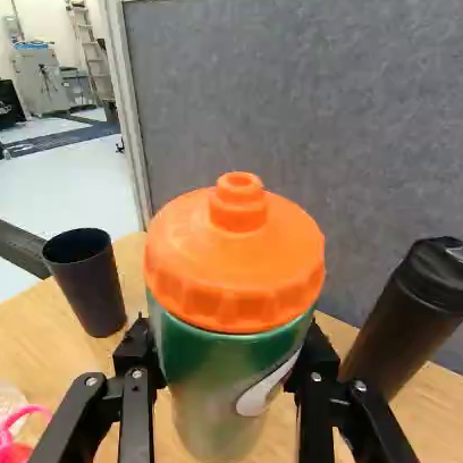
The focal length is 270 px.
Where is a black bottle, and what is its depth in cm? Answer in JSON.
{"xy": [436, 289], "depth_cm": 24.0}
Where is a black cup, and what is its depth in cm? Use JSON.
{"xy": [100, 317], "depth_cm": 42.6}
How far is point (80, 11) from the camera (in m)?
4.993
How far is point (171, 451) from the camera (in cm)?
33.1
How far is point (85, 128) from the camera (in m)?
4.514
